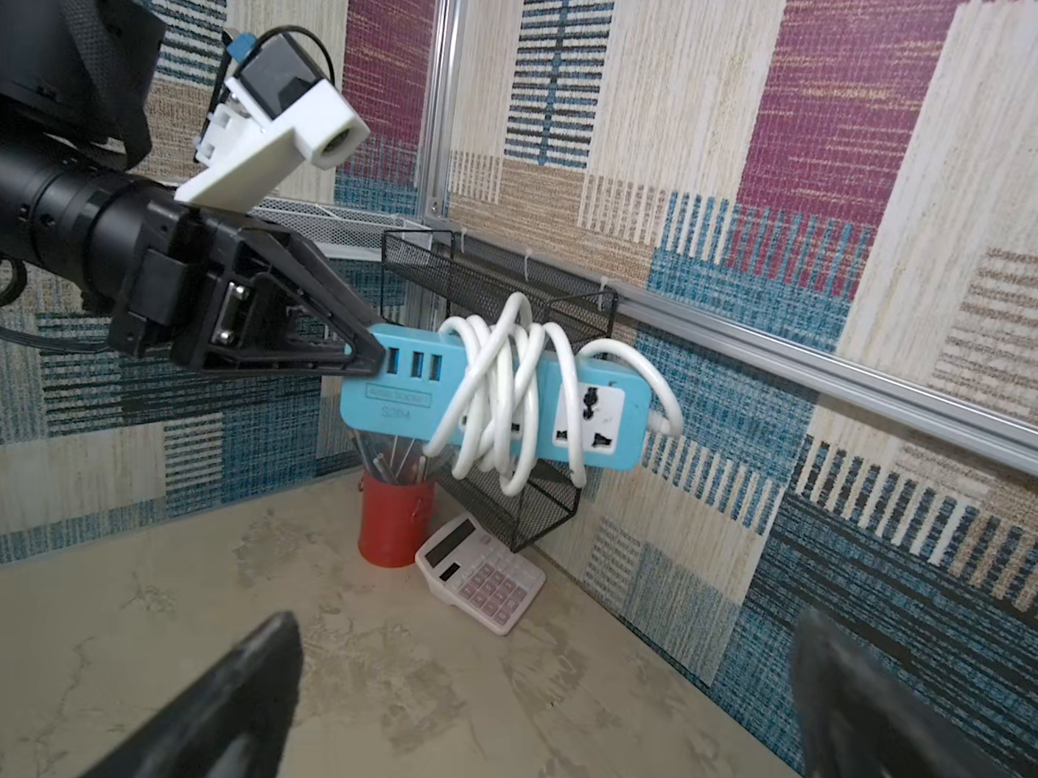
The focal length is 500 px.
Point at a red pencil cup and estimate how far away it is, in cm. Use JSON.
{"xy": [397, 509], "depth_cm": 62.5}
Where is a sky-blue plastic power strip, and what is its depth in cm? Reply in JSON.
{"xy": [397, 401], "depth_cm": 26.0}
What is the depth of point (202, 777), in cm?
7.0
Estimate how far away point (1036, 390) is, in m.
0.384
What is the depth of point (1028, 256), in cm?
37.6
